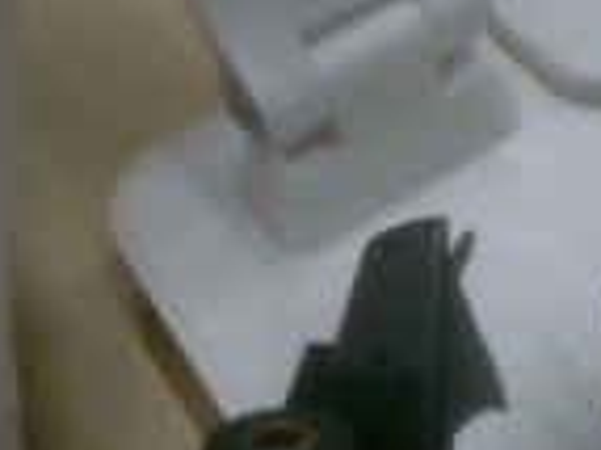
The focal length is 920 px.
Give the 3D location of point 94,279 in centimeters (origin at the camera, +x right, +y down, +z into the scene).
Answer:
(-3.6, 1.0, 17.3)

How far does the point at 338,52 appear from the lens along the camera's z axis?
0.130 m

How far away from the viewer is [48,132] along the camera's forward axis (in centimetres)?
20.0

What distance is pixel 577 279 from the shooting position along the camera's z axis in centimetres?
13.2

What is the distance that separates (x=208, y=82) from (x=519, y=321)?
9.6 cm

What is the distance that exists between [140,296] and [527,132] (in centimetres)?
7.3

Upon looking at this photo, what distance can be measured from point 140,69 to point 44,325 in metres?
0.064

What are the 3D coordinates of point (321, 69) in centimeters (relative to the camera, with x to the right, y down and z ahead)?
(0.3, -2.2, 13.0)

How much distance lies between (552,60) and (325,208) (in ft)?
0.157

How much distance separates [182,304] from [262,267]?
0.013 meters

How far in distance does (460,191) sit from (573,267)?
23 millimetres

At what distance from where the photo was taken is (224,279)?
0.146 meters

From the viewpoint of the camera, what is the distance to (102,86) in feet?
0.674

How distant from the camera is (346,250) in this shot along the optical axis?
0.144m

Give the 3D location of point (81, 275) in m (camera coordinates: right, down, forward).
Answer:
(-0.038, 0.009, 0.174)

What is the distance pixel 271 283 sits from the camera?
143 millimetres

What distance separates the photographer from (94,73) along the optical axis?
0.685 ft

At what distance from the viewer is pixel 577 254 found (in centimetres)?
13.4
